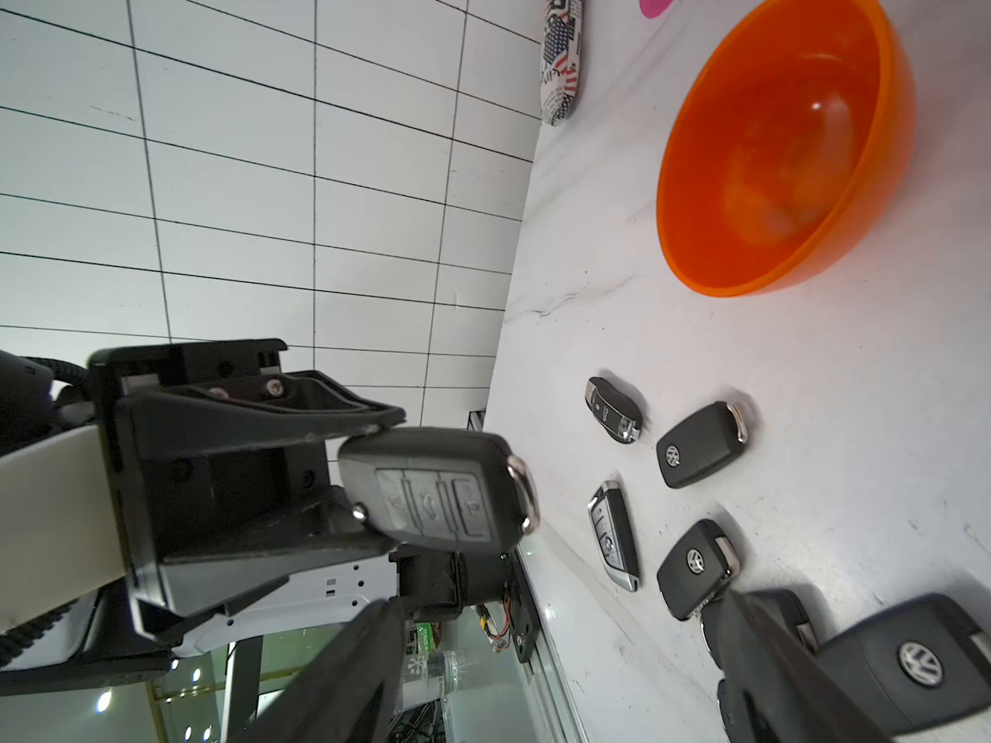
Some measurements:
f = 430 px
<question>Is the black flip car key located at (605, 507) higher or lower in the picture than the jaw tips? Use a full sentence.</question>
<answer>In the picture, the black flip car key located at (605, 507) appears higher than the jaw tips.</answer>
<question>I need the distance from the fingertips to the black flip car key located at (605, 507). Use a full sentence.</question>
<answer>The gap from the gripper tips to the black flip car key located at (605, 507) is around 26.0 cm.</answer>
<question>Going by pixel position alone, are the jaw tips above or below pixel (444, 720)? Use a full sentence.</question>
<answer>The jaw tips appear above pixel (444, 720) in the image.</answer>
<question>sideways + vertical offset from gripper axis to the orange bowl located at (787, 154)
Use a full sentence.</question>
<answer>Aligning the claw with the orange bowl located at (787, 154) in the gripper's frame takes 11.2 cm right and 8.7 cm up.</answer>
